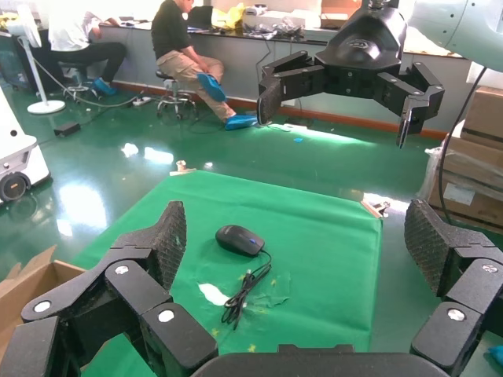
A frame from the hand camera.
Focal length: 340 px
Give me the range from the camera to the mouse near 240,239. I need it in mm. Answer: About 718 millimeters from the camera.
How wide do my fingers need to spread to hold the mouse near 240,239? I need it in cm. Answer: Around 5.6 centimeters, I'd say.
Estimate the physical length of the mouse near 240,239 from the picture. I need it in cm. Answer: My estimate is 10.4 centimeters.
